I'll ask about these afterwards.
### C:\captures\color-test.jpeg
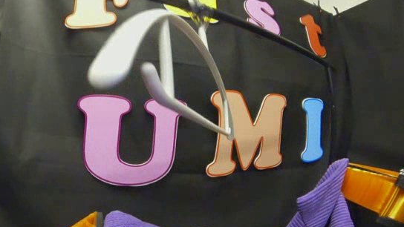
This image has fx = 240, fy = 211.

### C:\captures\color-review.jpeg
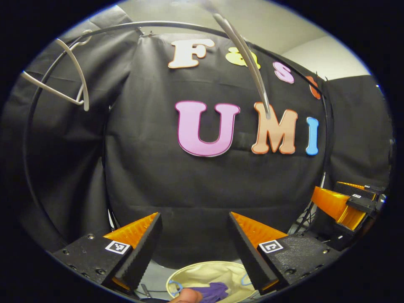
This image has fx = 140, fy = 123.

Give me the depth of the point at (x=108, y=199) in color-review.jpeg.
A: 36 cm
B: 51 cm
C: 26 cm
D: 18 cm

B: 51 cm

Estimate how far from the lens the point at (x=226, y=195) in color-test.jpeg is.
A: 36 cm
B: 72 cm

B: 72 cm

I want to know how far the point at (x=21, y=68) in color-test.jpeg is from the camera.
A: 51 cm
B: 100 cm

A: 51 cm

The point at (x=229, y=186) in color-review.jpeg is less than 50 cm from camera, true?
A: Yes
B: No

B: No

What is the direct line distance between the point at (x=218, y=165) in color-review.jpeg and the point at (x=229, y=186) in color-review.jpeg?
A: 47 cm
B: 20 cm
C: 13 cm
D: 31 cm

C: 13 cm

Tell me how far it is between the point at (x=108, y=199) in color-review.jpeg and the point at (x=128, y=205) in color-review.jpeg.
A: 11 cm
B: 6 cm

A: 11 cm

